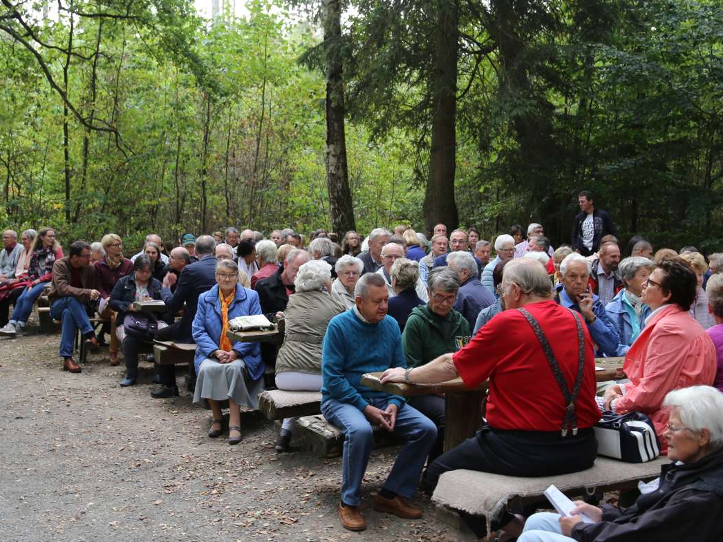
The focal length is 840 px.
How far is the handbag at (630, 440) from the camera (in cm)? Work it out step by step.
Edges: (595, 437), (657, 437)
Physical size ≈ 32.0 cm
Size in pixels = 657 − 595 = 62 px
Distance from the camera = focal length × physical size / size in pixels = 840 × 32.0 / 62 = 433.5 cm
